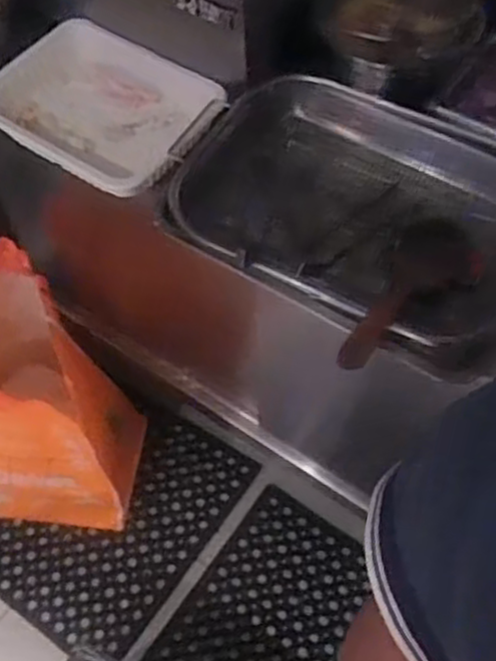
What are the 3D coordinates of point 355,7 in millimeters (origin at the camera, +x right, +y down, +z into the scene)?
(131, -394, 921)

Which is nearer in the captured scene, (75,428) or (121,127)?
(121,127)

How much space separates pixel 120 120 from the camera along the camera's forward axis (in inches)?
36.52

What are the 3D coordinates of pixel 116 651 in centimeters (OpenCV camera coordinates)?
(-23.8, 58.4, 132.9)

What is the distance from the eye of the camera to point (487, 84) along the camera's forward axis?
889 mm

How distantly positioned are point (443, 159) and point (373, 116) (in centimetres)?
9.7

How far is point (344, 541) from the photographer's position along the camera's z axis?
1426 millimetres

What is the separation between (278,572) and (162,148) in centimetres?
87.0

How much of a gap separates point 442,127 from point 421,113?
0.028 m

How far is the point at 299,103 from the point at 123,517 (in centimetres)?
89.3

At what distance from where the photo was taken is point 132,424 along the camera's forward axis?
4.889 ft

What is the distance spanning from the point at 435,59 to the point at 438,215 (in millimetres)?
202

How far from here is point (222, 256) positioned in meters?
0.752

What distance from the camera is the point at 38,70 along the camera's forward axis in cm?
94.9

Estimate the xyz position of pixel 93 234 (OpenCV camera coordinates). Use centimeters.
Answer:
(-31.3, -19.3, 151.7)

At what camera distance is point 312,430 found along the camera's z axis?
1385 millimetres

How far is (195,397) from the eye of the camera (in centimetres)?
139.2

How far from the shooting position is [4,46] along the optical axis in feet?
3.091

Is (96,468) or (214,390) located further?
(214,390)

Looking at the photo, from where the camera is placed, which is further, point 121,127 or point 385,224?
point 121,127

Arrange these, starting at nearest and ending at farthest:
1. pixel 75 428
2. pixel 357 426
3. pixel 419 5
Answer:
pixel 419 5, pixel 75 428, pixel 357 426

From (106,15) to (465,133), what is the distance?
45.8 centimetres

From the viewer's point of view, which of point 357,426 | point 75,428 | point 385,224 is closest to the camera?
point 385,224
